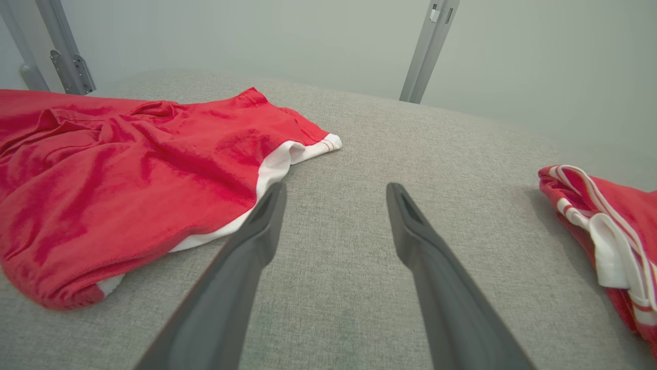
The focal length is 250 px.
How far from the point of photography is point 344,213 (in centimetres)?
20.1

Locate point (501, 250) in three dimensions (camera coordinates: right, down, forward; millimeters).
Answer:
(137, 57, 195)

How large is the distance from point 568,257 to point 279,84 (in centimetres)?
39.1

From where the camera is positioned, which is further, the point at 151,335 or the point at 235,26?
the point at 235,26

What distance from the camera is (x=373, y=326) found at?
148 mm

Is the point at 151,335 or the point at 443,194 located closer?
the point at 151,335

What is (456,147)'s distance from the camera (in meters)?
0.300

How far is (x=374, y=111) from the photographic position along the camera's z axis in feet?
1.149

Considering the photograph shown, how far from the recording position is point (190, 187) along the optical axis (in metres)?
0.175

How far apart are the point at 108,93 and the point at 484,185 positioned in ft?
1.502

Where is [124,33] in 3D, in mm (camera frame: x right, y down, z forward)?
(-516, -367, 609)

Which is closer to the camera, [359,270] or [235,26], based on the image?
[359,270]

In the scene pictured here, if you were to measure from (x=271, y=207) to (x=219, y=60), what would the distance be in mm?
712

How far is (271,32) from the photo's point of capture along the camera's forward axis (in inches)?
24.35

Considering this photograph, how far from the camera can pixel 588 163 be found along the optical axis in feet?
1.080

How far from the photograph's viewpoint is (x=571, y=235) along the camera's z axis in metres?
0.219

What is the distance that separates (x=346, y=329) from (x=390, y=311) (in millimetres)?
31
